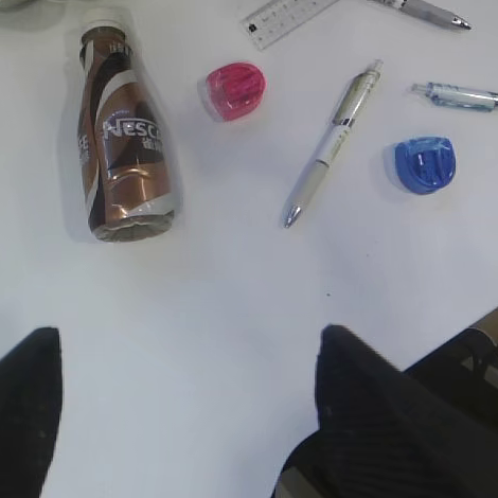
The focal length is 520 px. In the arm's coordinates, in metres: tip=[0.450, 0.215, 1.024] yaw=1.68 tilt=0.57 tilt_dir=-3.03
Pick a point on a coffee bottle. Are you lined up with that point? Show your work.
Coffee bottle: pixel (124, 172)
Spot straight below the gripper: (186, 345)
Error right in the image ≈ -0.040 m
Error up in the image ≈ 0.108 m
Image right, in the arm's axes = (cos(yaw), sin(yaw)) = (cos(1.68), sin(1.68)) = (-0.109, 0.994)
Image up, in the arm's axes = (-sin(yaw), cos(yaw)) = (-0.994, -0.109)
Move = error right * image right + error up * image up = -0.040 * (-0.109, 0.994) + 0.108 * (-0.994, -0.109) = (-0.103, -0.052) m
Goal = tip + move = (0.450, 0.215) + (-0.103, -0.052) = (0.347, 0.163) m
Length of the move = sqrt((-0.103)^2 + (-0.052)^2) = 0.115 m
Lined up (within 0.02 m)? 0.115 >= 0.02, so no
